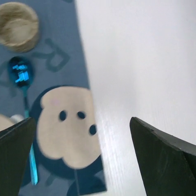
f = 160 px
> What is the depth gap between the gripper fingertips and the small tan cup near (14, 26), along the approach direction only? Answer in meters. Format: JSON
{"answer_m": 0.192}
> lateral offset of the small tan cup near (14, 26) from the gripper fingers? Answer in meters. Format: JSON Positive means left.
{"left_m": 0.120}
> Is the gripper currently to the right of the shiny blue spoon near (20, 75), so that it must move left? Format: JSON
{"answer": true}
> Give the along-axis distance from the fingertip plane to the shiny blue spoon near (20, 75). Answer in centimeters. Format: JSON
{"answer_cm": 10.9}
